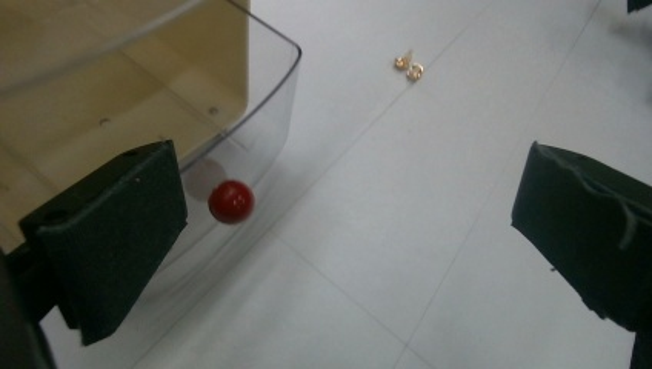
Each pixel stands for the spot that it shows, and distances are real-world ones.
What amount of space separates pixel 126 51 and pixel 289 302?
0.176 m

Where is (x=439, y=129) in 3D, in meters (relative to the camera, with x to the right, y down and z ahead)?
(0.082, -0.040, 0.243)

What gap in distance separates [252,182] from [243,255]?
4.4 cm

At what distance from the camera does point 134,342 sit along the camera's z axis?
0.481 ft

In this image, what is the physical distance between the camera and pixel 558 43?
13.01 inches

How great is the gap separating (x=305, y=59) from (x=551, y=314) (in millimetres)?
232

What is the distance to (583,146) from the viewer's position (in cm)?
26.4

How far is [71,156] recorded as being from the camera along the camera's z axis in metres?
0.162

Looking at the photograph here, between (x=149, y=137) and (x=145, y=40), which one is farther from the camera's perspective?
(x=145, y=40)

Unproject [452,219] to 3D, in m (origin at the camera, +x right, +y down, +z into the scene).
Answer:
(0.079, 0.022, 0.209)

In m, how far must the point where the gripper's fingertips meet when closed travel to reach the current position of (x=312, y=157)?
0.105

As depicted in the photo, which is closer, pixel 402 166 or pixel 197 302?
pixel 197 302

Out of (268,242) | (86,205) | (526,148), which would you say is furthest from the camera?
(526,148)

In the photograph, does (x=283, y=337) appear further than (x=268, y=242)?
No

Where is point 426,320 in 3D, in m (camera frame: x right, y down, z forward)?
(0.053, 0.072, 0.176)

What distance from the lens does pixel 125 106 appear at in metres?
0.183

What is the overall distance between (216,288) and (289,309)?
0.124ft

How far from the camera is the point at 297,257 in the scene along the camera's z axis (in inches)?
7.04

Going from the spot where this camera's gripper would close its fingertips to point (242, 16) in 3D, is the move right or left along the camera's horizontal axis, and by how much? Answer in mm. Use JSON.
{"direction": "left", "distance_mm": 42}

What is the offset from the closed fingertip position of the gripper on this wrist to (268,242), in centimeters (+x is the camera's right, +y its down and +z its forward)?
(-3.6, 3.6, 7.2)

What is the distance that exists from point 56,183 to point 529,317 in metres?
0.255

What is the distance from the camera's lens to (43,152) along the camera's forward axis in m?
0.160

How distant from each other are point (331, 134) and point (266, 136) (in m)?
0.043

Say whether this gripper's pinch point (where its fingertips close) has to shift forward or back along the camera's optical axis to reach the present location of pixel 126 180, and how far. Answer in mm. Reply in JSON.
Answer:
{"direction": "back", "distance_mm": 43}

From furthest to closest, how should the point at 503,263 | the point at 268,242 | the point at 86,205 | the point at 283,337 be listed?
the point at 503,263
the point at 268,242
the point at 283,337
the point at 86,205

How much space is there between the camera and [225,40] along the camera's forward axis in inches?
6.45

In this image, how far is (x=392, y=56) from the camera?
0.898 feet
